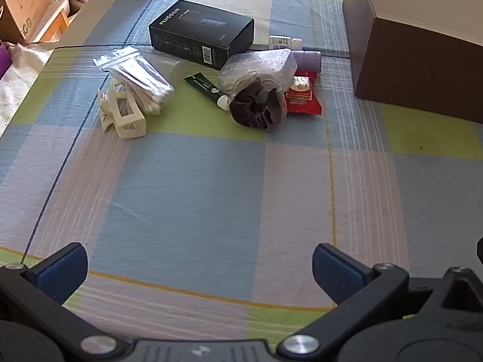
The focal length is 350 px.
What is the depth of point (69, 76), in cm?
46.8
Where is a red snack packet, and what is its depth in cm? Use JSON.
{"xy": [303, 95], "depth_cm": 37.7}
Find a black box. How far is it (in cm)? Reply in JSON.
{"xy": [201, 34], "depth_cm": 42.8}
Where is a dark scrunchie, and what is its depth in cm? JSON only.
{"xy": [258, 106], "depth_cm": 36.0}
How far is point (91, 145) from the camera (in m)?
0.383
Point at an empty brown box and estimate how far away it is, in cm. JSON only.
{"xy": [453, 71], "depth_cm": 31.6}
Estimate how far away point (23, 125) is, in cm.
41.5
